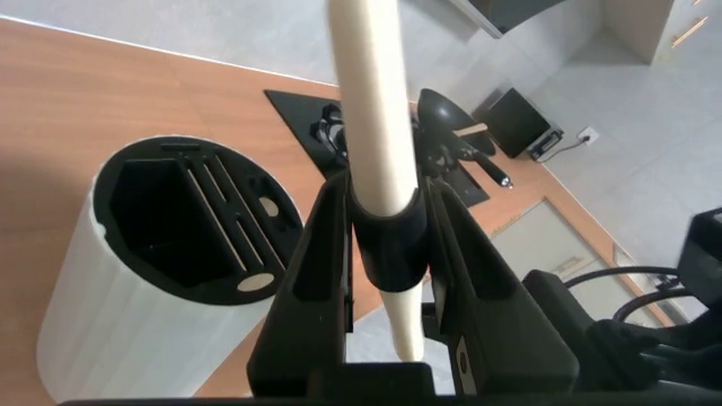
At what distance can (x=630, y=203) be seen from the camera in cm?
174.6

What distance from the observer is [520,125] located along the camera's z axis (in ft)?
5.658

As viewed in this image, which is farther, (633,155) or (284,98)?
(633,155)

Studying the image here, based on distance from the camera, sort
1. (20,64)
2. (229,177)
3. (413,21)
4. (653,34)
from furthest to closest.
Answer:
1. (653,34)
2. (413,21)
3. (20,64)
4. (229,177)

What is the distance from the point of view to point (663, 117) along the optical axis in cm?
171.7

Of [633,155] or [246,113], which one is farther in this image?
[633,155]

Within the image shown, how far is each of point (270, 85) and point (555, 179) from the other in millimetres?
1643

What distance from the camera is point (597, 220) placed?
1761mm

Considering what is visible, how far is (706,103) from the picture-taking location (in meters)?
1.534

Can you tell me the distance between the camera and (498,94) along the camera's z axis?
5.671 ft

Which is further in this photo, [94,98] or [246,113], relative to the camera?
[246,113]

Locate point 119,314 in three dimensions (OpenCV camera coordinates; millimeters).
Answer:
(-143, 63, 218)

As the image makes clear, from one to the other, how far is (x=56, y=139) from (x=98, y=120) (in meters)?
0.069

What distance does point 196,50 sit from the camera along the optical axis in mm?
748

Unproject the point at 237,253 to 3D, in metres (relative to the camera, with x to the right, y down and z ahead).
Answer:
(-0.079, 0.029, 0.242)

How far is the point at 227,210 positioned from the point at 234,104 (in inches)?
21.47

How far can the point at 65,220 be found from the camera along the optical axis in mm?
377

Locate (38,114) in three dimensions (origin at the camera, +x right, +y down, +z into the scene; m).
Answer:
(-0.383, -0.114, 0.435)

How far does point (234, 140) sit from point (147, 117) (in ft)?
0.468

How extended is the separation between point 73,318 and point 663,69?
90.21 inches

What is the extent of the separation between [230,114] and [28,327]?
19.14 inches

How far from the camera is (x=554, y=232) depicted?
1.604 metres

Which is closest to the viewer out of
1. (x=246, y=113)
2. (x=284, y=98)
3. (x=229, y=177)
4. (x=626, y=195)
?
(x=229, y=177)
